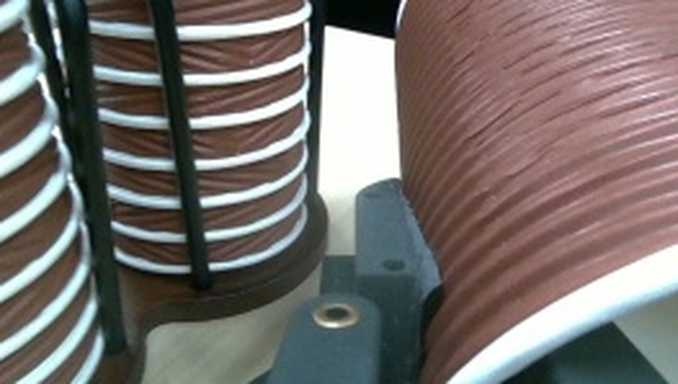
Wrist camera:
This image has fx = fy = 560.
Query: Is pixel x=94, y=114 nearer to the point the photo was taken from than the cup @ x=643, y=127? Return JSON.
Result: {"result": false}
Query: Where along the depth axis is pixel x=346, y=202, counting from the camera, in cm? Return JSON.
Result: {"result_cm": 28.3}
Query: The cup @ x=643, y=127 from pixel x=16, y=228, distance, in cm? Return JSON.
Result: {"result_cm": 12.9}
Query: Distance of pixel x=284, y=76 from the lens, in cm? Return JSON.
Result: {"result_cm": 19.3}
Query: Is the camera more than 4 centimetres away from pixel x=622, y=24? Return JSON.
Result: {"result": true}
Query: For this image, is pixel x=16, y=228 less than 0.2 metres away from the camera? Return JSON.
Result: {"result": true}
